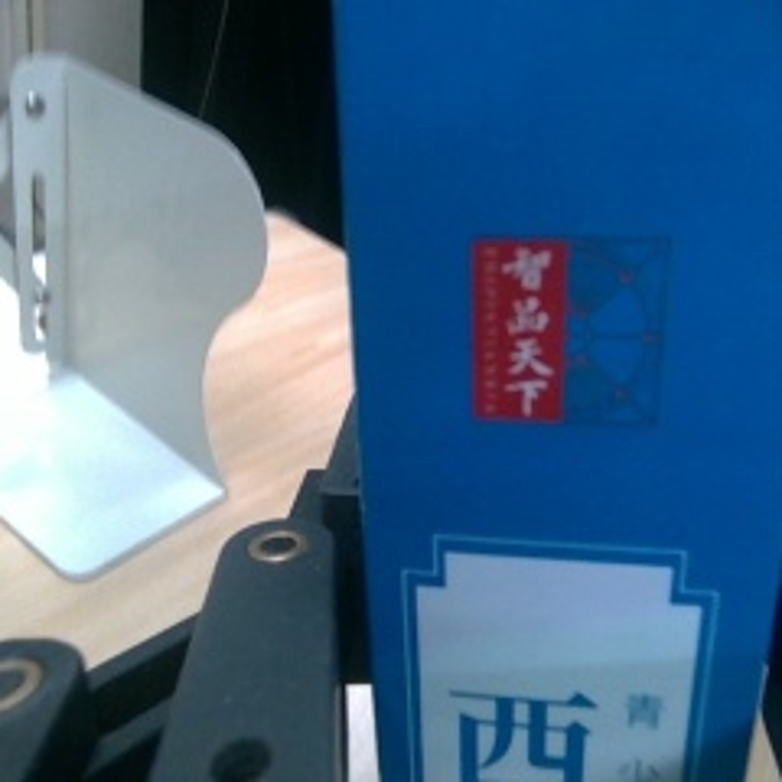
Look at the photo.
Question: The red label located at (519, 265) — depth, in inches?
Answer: About 2.2 inches.

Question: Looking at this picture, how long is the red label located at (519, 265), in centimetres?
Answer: close to 1.4 centimetres

